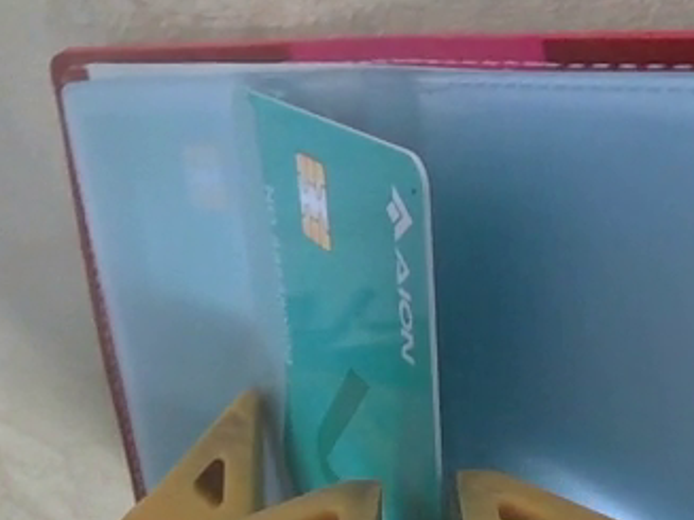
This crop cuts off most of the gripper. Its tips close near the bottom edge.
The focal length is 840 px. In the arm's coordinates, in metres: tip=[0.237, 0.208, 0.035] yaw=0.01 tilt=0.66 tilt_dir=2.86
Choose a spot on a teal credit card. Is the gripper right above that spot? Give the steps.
Teal credit card: at (347, 304)
Where the gripper would land: (428, 507)
Error right in the picture: about -0.015 m
Error up in the picture: about 0.020 m
Picture right, in the arm's axes = (cos(yaw), sin(yaw)) = (cos(0.01), sin(0.01)) = (1.000, 0.010)
Picture up, in the arm's axes = (-sin(yaw), cos(yaw)) = (-0.010, 1.000)
Move = error right * picture right + error up * picture up = -0.015 * (1.000, 0.010) + 0.020 * (-0.010, 1.000) = (-0.015, 0.020) m
Target = tip + move = (0.237, 0.208) + (-0.015, 0.020) = (0.222, 0.228) m
Length of the move = sqrt((-0.015)^2 + 0.020^2) = 0.025 m
Lined up (within 0.02 m)? 0.025 >= 0.02, so no
